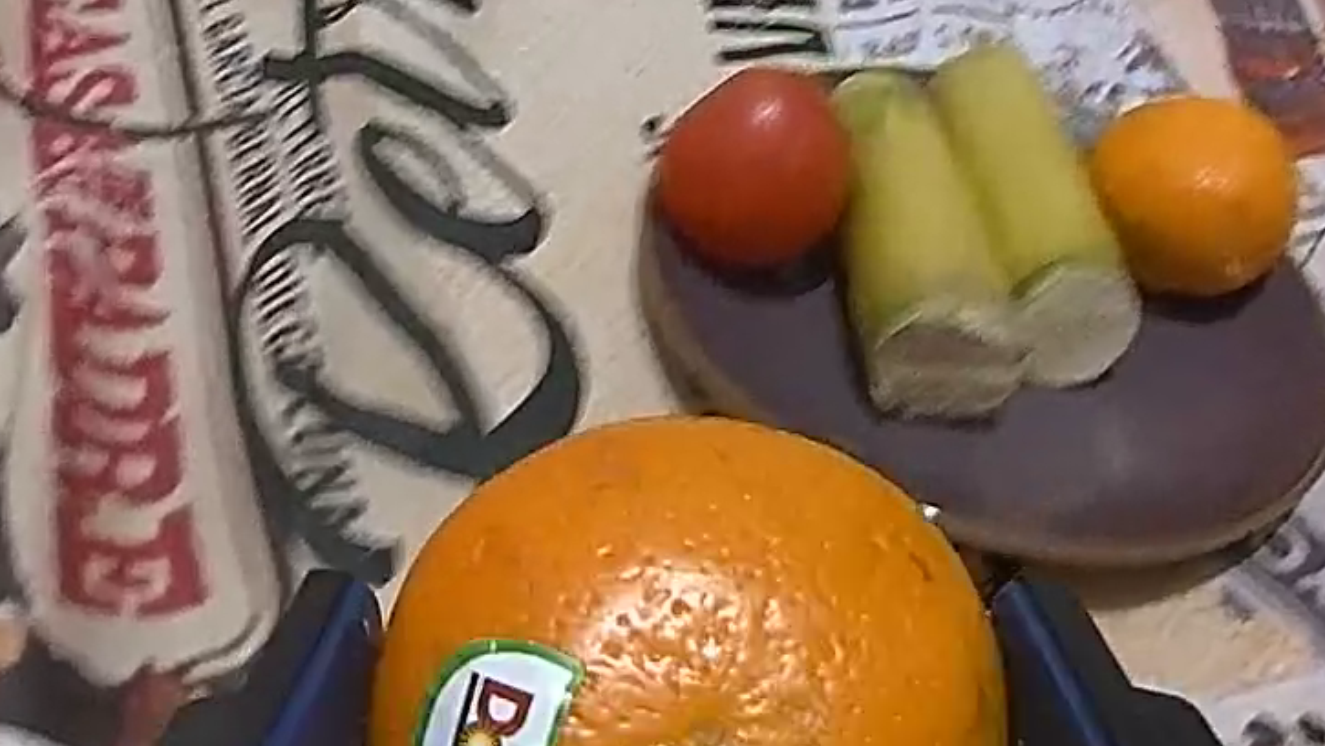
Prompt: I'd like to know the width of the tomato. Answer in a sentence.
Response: Edge to edge, the tomato spans 4.9 centimeters.

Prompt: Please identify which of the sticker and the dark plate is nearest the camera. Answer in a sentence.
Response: Comparing the sticker with the dark plate, the nearer to the camera is the sticker.

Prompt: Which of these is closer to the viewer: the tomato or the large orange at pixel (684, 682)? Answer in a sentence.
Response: Of the two, the tomato and the large orange at pixel (684, 682), the one nearest the camera is the large orange.

